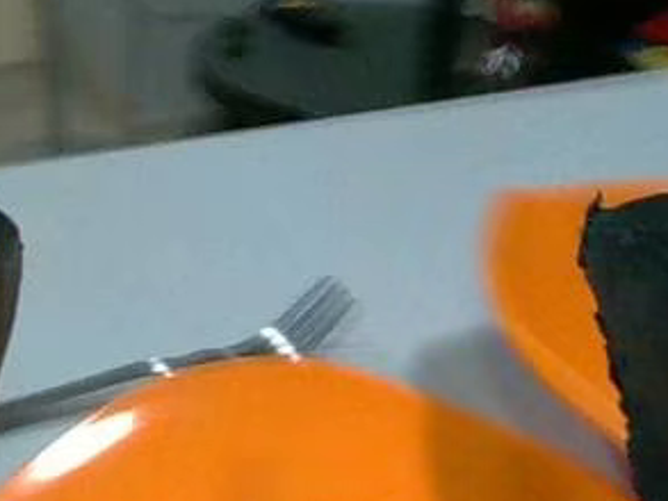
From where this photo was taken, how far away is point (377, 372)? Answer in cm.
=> 33.1
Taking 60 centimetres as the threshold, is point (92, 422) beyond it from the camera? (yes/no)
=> no
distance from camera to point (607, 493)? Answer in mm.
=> 268
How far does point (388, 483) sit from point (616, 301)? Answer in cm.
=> 18.6
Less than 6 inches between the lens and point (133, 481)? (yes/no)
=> no
